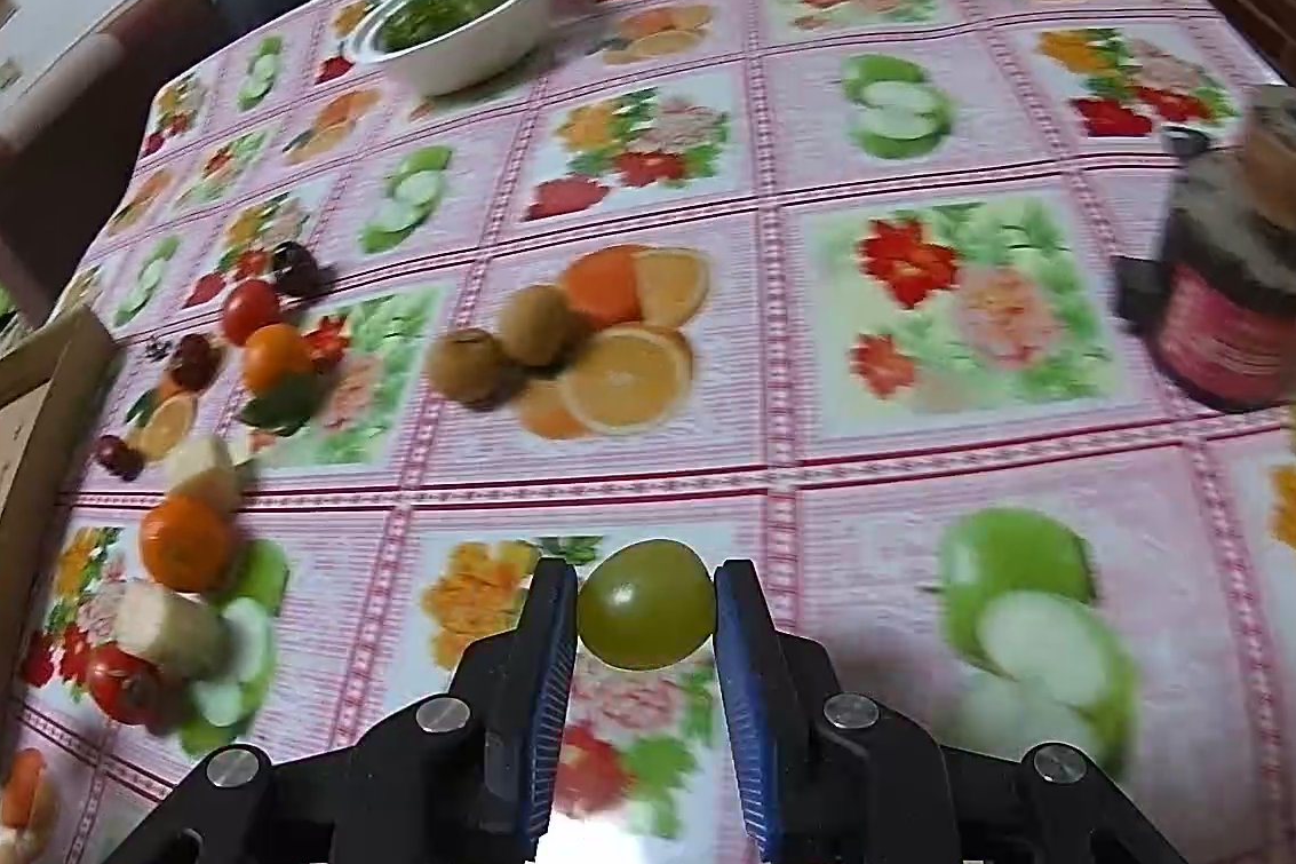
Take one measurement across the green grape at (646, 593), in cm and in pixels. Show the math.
Physical span ≈ 2.1 cm
Endpoints: (646, 541), (646, 668)
Apparent span = 668 - 541 = 127 px
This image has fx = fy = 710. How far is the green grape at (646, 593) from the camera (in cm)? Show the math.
Depth = focal length × physical span / apparent span = 710 × 2.1 / 127 = 11.7 cm
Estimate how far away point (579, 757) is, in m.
0.156
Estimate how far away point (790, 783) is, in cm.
7.0
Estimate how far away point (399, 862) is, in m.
0.054
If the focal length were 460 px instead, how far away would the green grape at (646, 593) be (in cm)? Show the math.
Depth = focal length × physical span / apparent span = 460 × 2.1 / 127 = 7.6 cm
